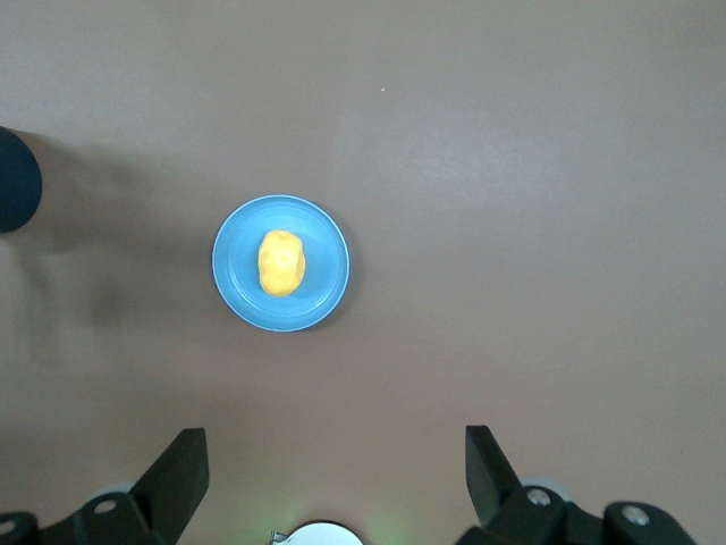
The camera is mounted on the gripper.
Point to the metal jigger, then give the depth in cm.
Not in frame
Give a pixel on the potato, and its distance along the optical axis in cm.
(280, 265), 60.4 cm
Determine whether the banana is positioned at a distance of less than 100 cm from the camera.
Not in frame
